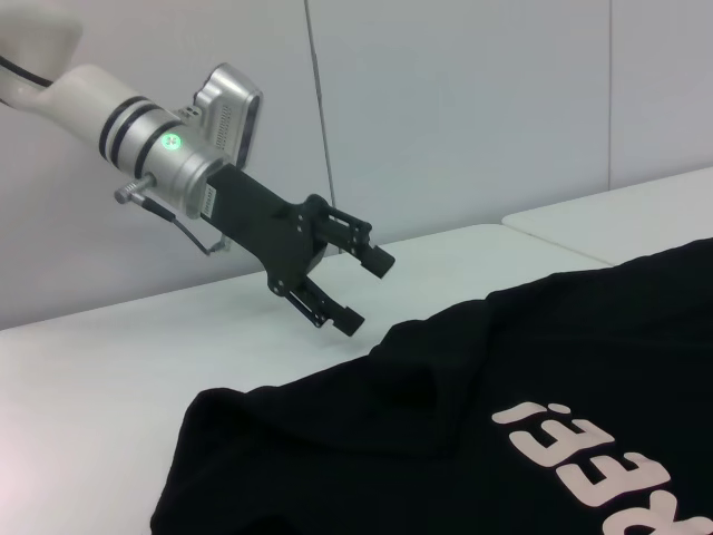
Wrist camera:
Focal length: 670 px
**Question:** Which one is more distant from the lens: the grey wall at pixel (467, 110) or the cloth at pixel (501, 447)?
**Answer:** Looks like the grey wall.

